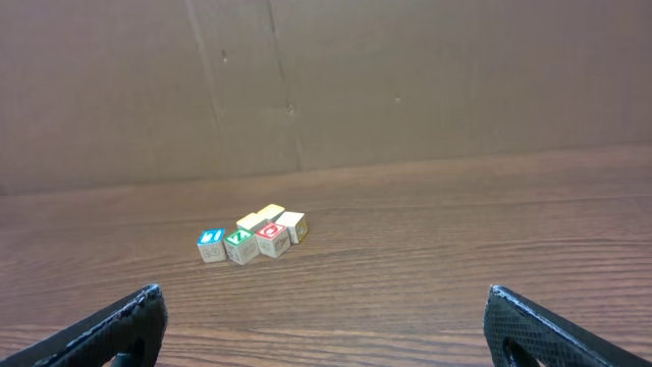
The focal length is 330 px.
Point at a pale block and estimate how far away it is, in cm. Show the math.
Location: (240, 244)
Opposite edges: (233, 232), (250, 259)
Size in pixels = √((250 - 233)² + (259 - 232)²) = 32 px
True size ≈ 4.0 cm
Distance from the camera = focal length · true size / size in pixels = 330 · 4.0 / 32 = 41.2 cm
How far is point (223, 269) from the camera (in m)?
0.414
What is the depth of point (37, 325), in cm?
37.3
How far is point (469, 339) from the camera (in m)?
0.275
